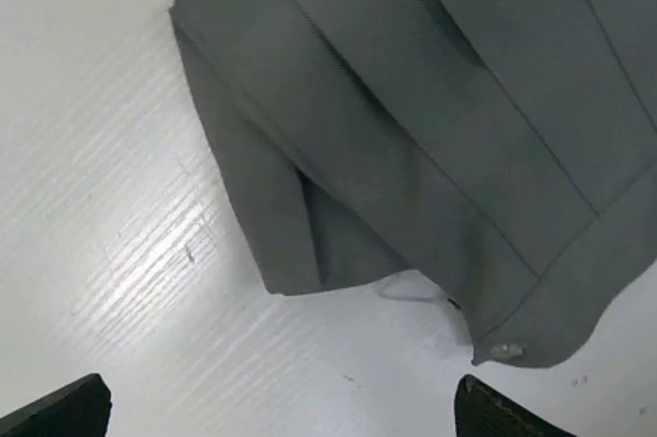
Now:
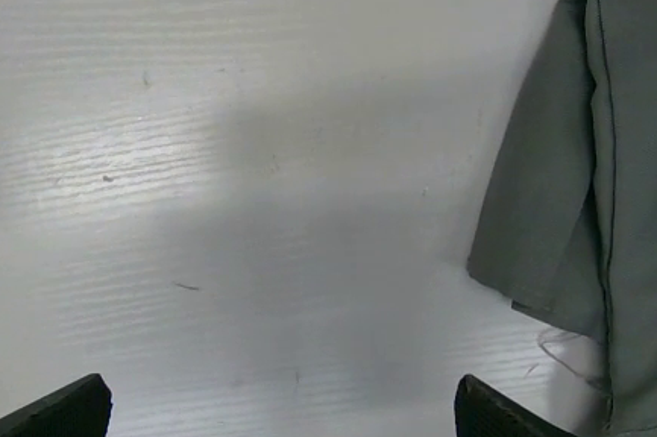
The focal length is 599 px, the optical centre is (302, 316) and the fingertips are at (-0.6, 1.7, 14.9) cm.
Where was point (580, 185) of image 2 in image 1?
[280, 162]
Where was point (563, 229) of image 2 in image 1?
[294, 208]
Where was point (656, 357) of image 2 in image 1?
[464, 255]
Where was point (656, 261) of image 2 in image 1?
[397, 176]
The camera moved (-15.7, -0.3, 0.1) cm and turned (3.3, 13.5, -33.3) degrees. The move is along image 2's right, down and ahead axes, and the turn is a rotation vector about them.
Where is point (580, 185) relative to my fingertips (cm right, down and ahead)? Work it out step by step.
Match in image 1: (280, 162)
Lens distortion: small
With the camera's turn undone = (280, 162) rotated by (-3.3, -13.5, 33.3) degrees = (225, 167)
Shift in x = 225 - 580 = -355 px
Pixels from centre = 225 - 302 = -77 px
Depth = (focal length * move right - pixels from centre * move ahead) / shift = (599 * (-15.7) - (-77) * 0.1) / (-355) = (-9404.3 - (-7.7)) / (-355) = -9396.6 / (-355) = 26.5 cm
Right of the camera = (x - centre x) * depth / focal length = (580 - 302) * 26.5 / 599 = 12.3 cm
Down from the camera = (y - centre y) * depth / focal length = (185 - 316) * 26.5 / 599 = -5.8 cm
Offset = (right, down, depth) - fingertips = (12.3, -5.8, 26.5) - (-0.6, 1.7, 14.9) = (12.9, -7.5, 11.6) cm
Between the fingers? no
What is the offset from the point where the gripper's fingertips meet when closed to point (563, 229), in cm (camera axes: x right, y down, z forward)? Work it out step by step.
Match in image 1: (294, 208)
Lens distortion: small
With the camera's turn undone = (294, 208) rotated by (-3.3, -13.5, 33.3) degrees = (211, 213)
Shift in x = 211 - 563 = -352 px
Pixels from centre = 211 - 302 = -91 px
Depth = (focal length * move right - pixels from centre * move ahead) / shift = (599 * (-15.7) - (-91) * 0.1) / (-352) = (-9404.3 - (-9.1)) / (-352) = -9395.2 / (-352) = 26.7 cm
Right of the camera ≈ 11.8 cm
Down from the camera ≈ -3.9 cm
Offset = (right, down, depth) - fingertips = (11.8, -3.9, 26.7) - (-0.6, 1.7, 14.9) = (12.4, -5.6, 11.8) cm
Between the fingers? no
